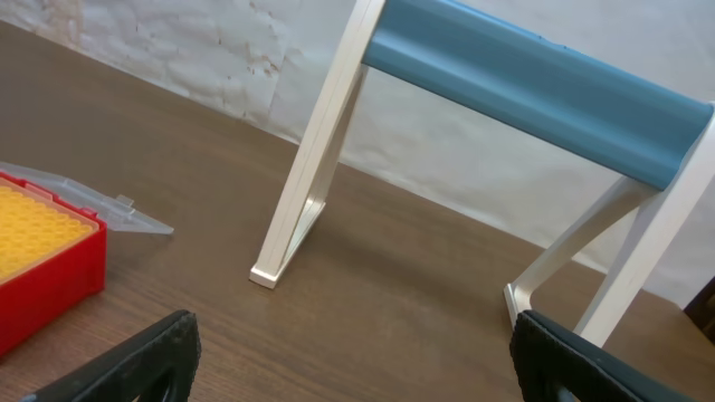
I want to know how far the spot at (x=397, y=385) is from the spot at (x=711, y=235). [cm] It's about 64.7cm.
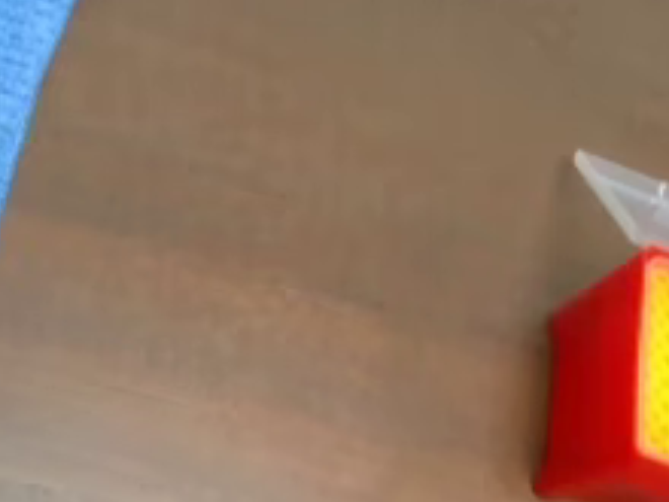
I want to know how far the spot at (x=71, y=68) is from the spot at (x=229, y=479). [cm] It's about 17.4cm.
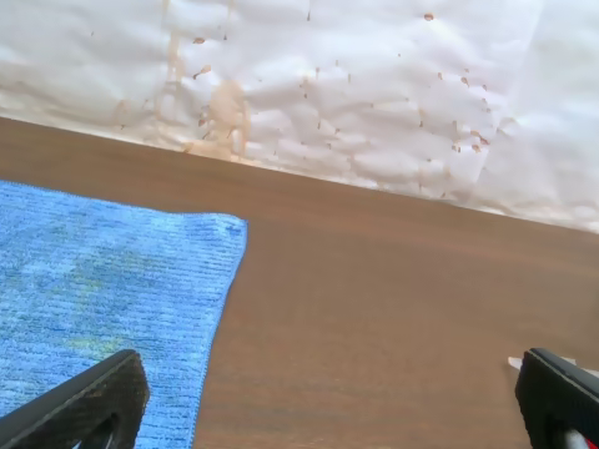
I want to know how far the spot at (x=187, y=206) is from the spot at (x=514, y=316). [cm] It's about 38.2cm.
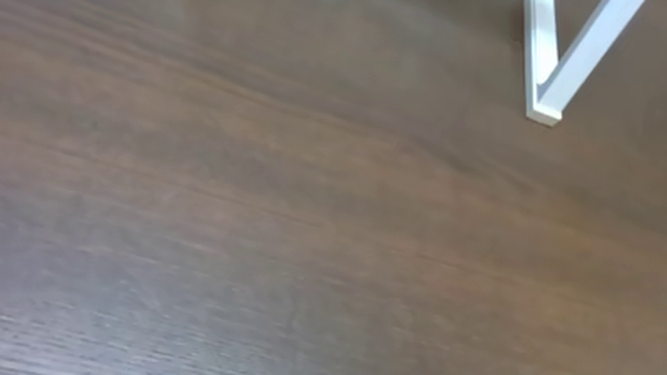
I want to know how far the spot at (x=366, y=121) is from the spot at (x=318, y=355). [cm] It's about 16.3cm.
